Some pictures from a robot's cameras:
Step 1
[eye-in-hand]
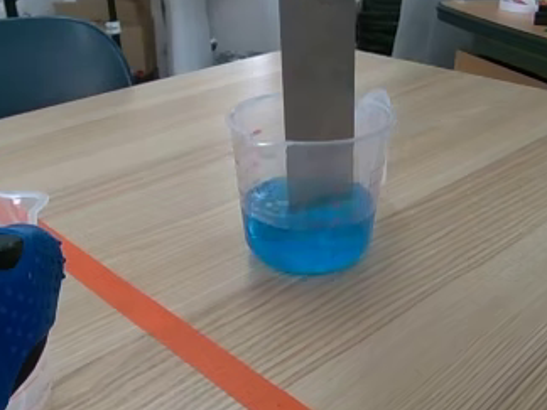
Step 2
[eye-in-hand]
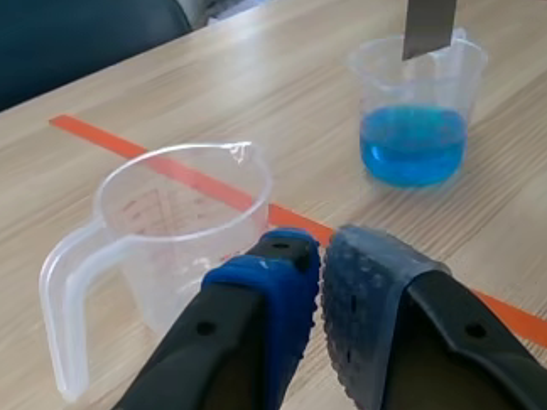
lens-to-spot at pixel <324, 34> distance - 78.9 cm
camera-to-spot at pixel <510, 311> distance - 37.1 cm
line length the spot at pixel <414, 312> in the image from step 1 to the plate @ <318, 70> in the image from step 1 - 13.7 cm
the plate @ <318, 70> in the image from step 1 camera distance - 34.8 cm
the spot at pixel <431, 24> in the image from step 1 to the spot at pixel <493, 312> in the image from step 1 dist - 126.3 cm
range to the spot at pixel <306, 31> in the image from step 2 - 80.0 cm
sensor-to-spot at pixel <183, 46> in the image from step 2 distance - 79.3 cm
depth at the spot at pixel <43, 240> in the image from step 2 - 46.8 cm
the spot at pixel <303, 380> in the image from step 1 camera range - 30.1 cm
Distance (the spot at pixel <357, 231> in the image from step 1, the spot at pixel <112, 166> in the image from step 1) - 24.6 cm
